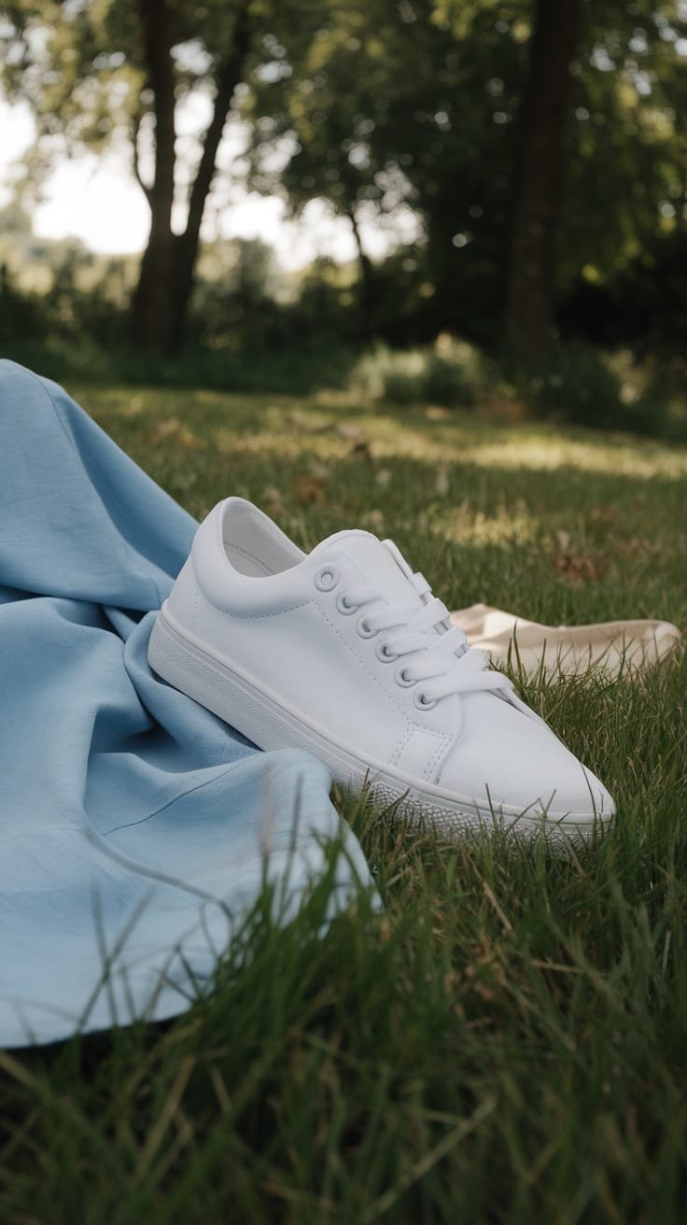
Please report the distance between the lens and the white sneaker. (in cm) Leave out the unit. 85.6
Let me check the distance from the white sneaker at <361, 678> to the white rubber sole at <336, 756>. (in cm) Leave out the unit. 4.5
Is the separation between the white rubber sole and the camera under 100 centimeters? Yes.
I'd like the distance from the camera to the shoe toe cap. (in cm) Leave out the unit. 80.5
